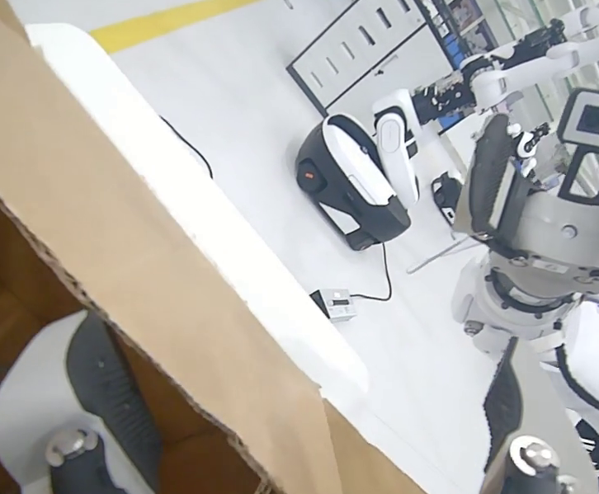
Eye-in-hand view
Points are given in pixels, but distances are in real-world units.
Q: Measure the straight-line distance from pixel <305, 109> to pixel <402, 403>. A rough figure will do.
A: 1.98 m
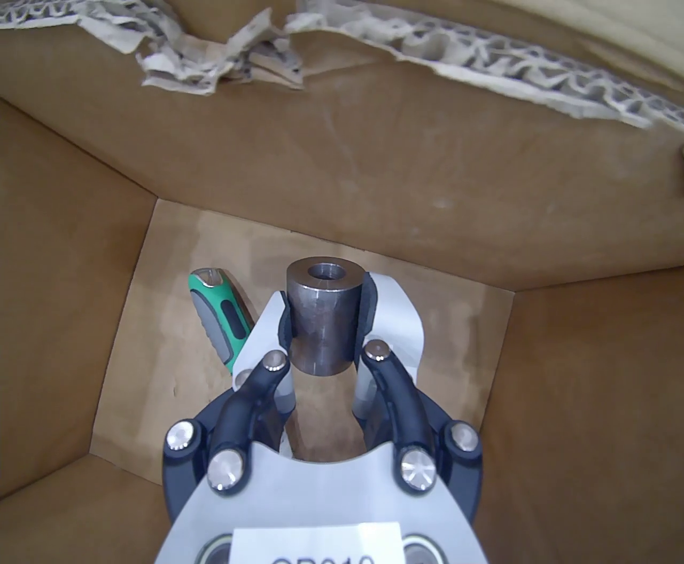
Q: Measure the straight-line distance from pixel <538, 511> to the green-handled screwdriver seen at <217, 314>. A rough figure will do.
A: 0.21 m
